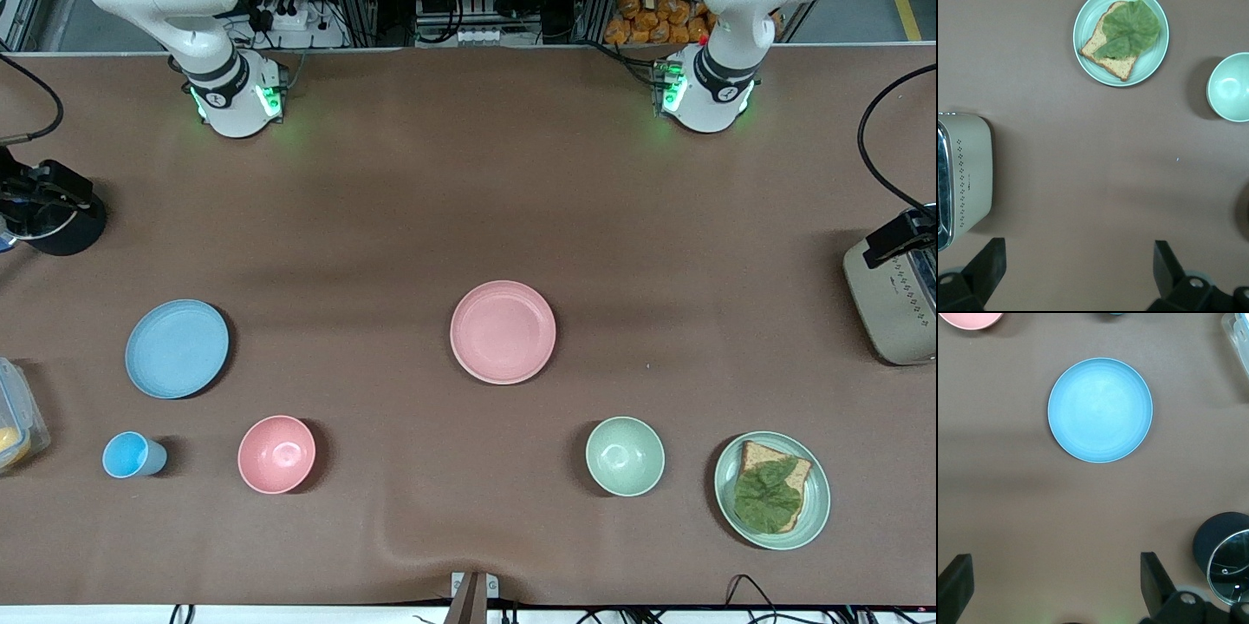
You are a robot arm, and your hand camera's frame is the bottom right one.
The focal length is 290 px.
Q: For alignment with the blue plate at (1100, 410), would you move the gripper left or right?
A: With the gripper as reference, the blue plate at (1100, 410) sits to the right.
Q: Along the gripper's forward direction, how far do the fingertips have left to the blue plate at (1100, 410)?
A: The fingertips would draw level with the blue plate at (1100, 410) after a forward move of 408 mm.
